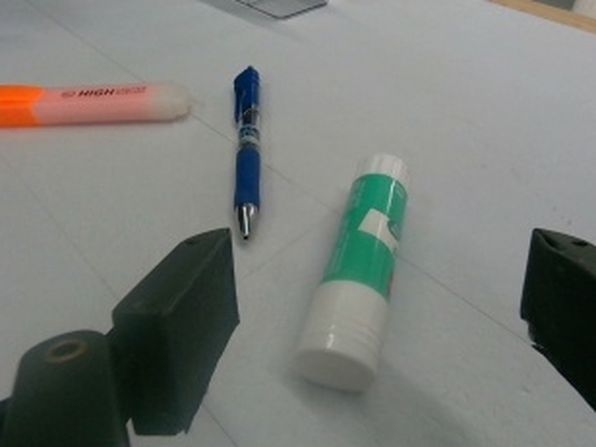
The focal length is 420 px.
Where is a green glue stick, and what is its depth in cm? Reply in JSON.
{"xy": [341, 337], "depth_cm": 12.3}
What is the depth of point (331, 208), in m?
0.194
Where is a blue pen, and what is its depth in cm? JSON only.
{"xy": [246, 82], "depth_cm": 25.2}
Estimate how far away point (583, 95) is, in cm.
27.0
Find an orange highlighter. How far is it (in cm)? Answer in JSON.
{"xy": [10, 105], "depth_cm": 22.5}
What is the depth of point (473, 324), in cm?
15.6
